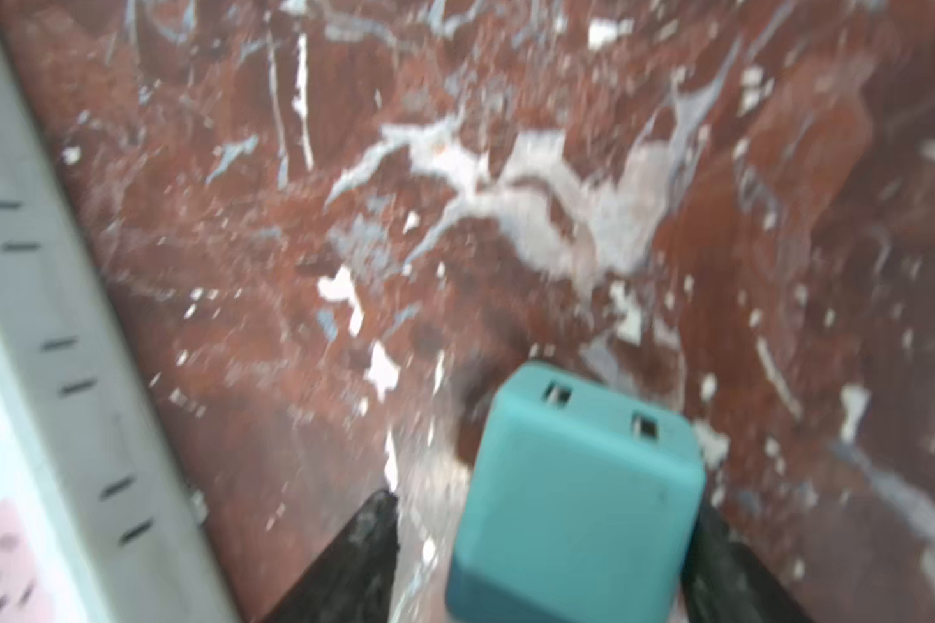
1. On the horizontal interval spanning the centers of the teal charger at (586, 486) and the white power strip, which end, right or left, is the white power strip at?
left
2. If one person said the white power strip is left of the teal charger and another said the teal charger is left of the white power strip, which claim would be wrong, the second claim or the first claim?
the second claim
